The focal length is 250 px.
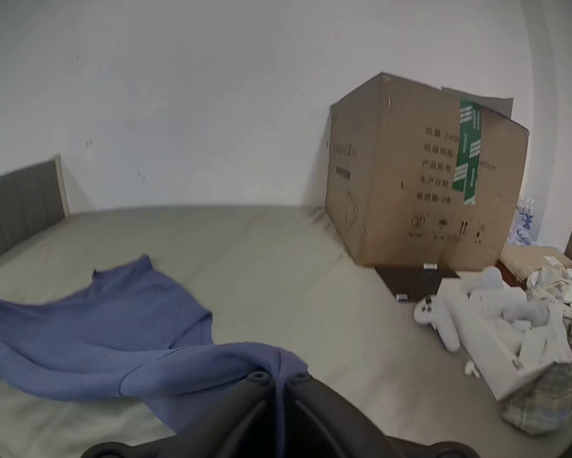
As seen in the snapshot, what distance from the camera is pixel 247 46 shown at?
945 millimetres

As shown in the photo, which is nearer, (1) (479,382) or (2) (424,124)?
(1) (479,382)

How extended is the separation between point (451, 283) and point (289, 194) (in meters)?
0.873

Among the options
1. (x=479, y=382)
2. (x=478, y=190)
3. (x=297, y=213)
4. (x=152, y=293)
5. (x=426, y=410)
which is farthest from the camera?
(x=297, y=213)

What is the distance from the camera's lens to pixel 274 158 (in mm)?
1140

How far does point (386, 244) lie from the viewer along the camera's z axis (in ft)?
2.048

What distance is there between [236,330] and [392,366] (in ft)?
0.870

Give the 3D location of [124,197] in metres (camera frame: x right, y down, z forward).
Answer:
(-0.875, -0.194, 1.155)

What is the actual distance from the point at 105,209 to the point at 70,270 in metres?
0.790

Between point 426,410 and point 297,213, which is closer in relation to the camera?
point 426,410

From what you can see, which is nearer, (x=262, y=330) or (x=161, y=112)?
(x=262, y=330)

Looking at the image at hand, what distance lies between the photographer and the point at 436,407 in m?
0.240

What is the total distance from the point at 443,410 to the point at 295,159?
1092 millimetres

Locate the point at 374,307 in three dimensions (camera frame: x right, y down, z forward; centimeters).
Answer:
(18.4, 15.8, 47.1)

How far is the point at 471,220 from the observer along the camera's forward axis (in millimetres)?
593

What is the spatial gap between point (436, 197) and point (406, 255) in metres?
0.180

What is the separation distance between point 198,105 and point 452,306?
1.215 meters

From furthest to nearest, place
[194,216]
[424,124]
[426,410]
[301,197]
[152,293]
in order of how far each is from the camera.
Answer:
[301,197] → [194,216] → [424,124] → [152,293] → [426,410]

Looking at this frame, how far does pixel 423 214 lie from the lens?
59.2cm

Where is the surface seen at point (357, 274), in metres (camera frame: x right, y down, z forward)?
(0.183, 0.112, 0.599)

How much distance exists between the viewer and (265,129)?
1.092 meters

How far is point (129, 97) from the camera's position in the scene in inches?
38.64

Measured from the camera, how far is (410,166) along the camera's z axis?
55.0 centimetres
